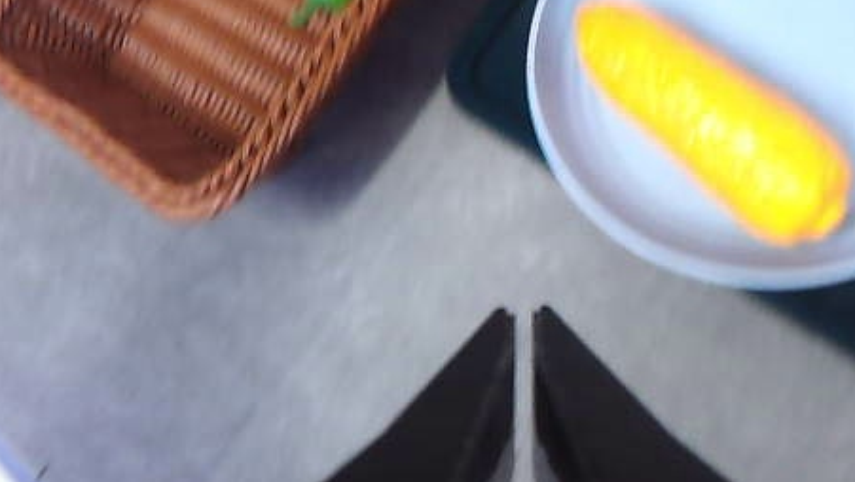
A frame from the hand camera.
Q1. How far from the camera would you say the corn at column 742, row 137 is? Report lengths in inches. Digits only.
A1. 12.7

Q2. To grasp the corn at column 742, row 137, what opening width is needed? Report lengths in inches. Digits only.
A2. 1.7

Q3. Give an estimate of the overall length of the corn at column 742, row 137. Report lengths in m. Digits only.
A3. 0.137

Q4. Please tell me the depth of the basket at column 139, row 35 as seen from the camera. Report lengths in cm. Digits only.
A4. 47.3

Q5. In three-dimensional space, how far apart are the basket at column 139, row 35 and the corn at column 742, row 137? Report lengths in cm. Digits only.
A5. 33.4

